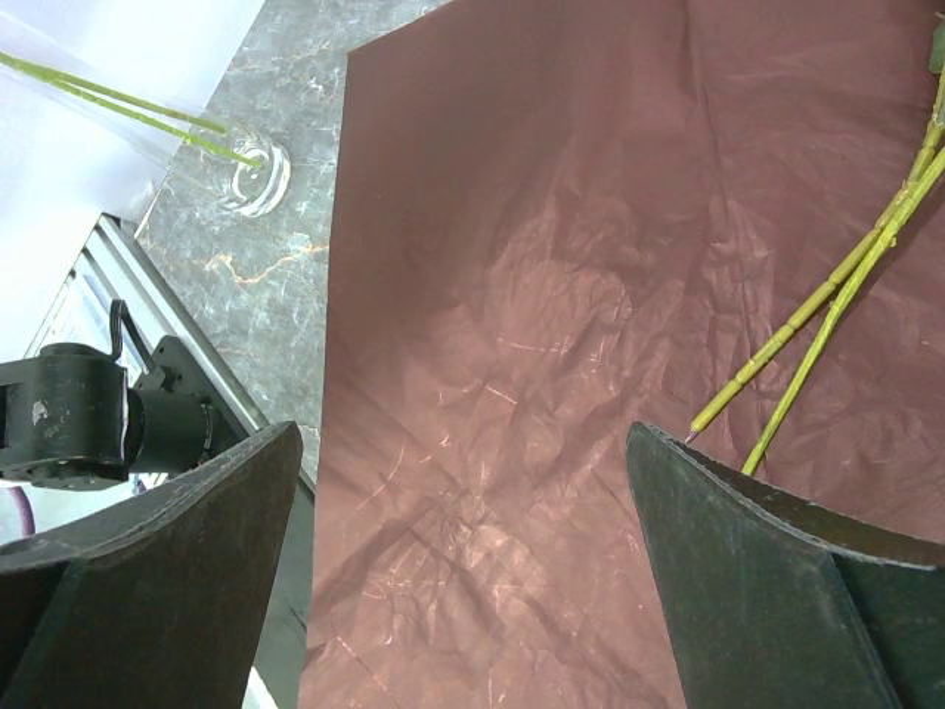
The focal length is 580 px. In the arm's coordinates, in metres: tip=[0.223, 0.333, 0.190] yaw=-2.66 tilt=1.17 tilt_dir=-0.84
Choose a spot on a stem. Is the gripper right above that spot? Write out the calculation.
Stem: pixel (47, 74)
Going straight down, the gripper lands at: (635, 463)
Error right in the image ≈ -0.308 m
Error up in the image ≈ 0.244 m
Image right, in the arm's axes = (cos(yaw), sin(yaw)) = (cos(-2.66), sin(-2.66)) = (-0.886, -0.463)
Image up, in the arm's axes = (-sin(yaw), cos(yaw)) = (0.463, -0.886)
Move = error right × image right + error up × image up = -0.308 × (-0.886, -0.463) + 0.244 × (0.463, -0.886) = (0.386, -0.074) m
Target = tip + move = (0.223, 0.333) + (0.386, -0.074) = (0.609, 0.259) m
Length of the move = √(0.386² + (-0.074)²) = 0.393 m
Lined up (within 0.02 m)? 0.393 ≥ 0.02, so no
